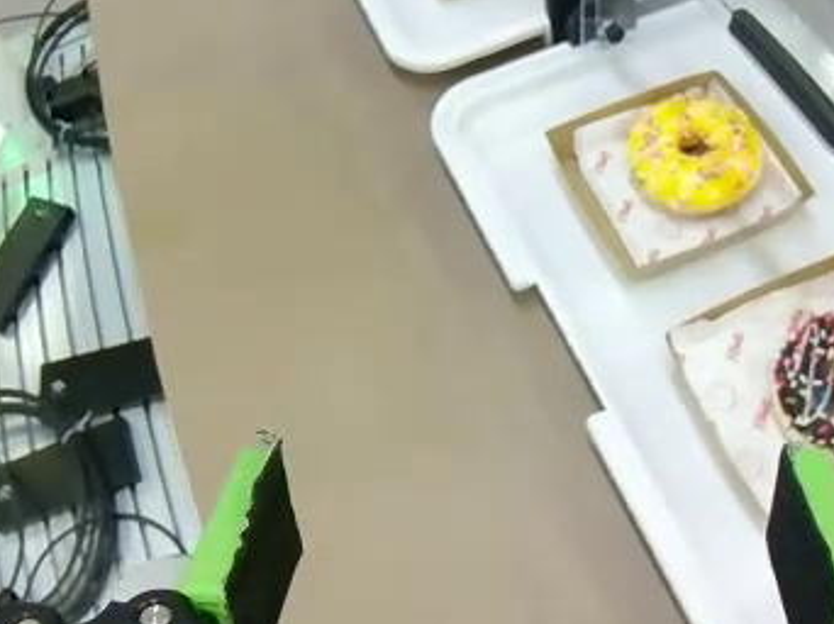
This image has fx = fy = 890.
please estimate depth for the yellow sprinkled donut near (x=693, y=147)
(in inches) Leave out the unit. 24.3
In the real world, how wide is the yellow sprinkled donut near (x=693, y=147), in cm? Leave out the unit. 9.1
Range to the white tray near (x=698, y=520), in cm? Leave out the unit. 47.6
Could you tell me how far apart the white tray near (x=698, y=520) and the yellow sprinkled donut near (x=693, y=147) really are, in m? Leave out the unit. 0.267
